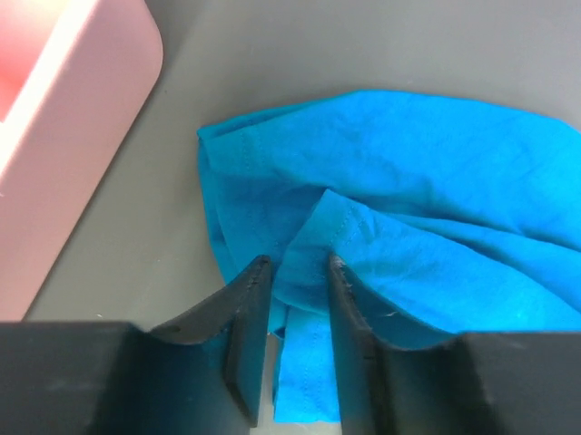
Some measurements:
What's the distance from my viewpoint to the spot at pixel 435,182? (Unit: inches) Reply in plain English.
Close to 6.6 inches.
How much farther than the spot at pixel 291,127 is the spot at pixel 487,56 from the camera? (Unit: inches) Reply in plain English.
1.0 inches.
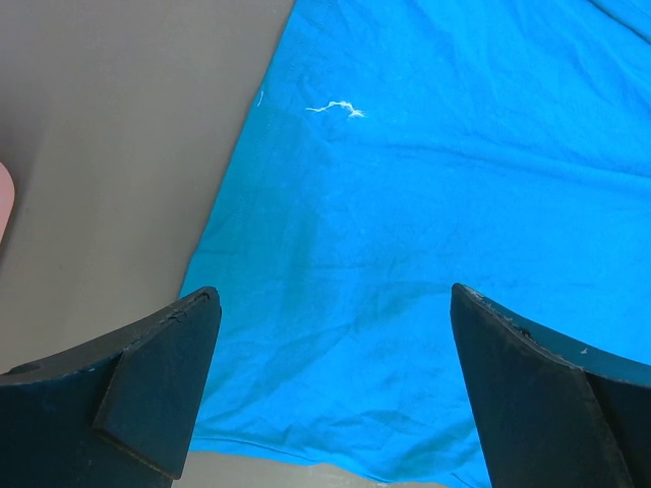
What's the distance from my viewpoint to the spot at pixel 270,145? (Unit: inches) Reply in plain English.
Close to 9.5 inches.
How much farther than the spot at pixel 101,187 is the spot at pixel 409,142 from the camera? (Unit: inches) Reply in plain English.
1.4 inches.
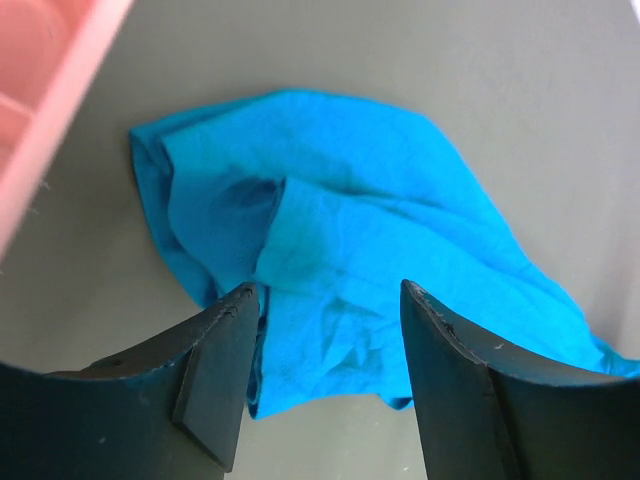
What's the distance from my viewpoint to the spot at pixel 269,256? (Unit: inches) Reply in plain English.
Close to 6.6 inches.
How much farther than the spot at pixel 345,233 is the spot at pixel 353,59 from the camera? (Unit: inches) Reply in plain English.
1.3 inches.
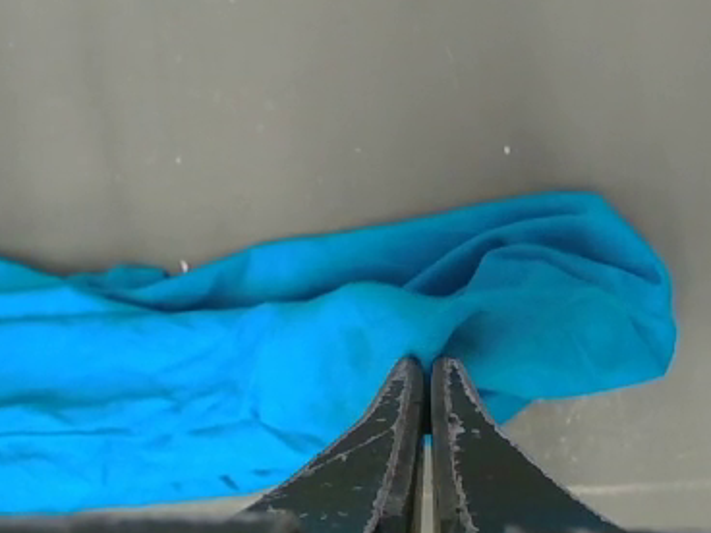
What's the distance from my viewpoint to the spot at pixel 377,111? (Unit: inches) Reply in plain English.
Close to 13.2 inches.
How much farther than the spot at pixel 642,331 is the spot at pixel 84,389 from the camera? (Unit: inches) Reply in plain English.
4.2 inches.
